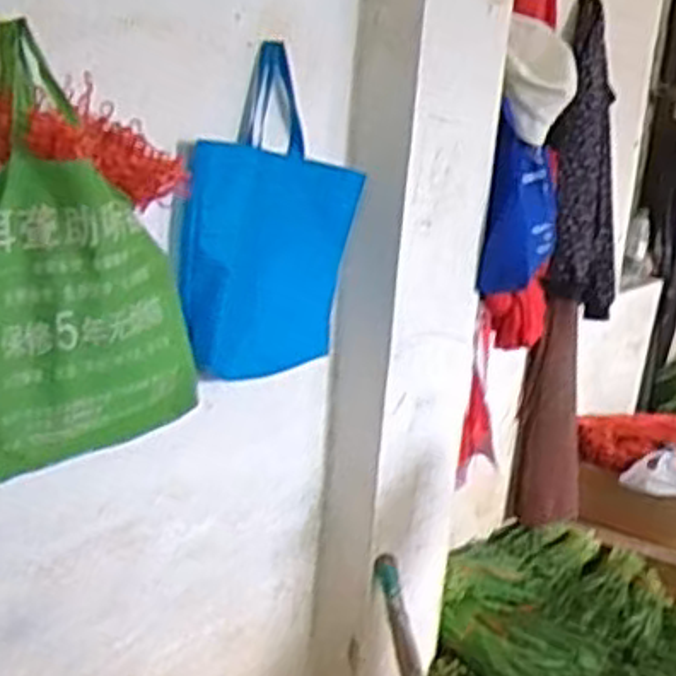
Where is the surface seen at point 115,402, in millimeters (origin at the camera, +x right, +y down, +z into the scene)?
(-241, 70, 1117)

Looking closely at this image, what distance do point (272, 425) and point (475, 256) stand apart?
47.3cm

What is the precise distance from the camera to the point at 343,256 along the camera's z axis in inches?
58.77

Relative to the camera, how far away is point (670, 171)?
8.929 feet

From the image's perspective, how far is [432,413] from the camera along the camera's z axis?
5.683 feet

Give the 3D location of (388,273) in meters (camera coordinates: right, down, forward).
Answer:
(0.077, -0.097, 1.530)

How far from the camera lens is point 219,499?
146.4cm

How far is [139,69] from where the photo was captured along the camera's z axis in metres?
1.156

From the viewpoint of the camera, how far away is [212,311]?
1297mm

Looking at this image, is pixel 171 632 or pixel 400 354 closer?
pixel 171 632

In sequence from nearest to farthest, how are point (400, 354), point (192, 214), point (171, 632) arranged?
point (192, 214) < point (171, 632) < point (400, 354)

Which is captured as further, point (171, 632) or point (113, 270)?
point (171, 632)

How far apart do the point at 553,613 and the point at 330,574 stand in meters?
0.638

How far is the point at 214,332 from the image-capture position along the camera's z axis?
1.304 m

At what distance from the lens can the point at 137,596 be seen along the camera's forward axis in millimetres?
1374

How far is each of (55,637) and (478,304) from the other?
0.890 metres

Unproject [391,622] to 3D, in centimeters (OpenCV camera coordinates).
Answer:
(9.2, 48.3, 170.6)

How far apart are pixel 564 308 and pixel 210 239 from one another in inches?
42.16

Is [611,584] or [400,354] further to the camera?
[611,584]

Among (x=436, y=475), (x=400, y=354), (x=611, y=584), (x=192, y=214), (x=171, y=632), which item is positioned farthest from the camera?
(x=611, y=584)

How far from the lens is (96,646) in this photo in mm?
1331

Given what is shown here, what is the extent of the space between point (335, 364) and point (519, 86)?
0.570 meters

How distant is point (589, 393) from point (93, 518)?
5.360ft
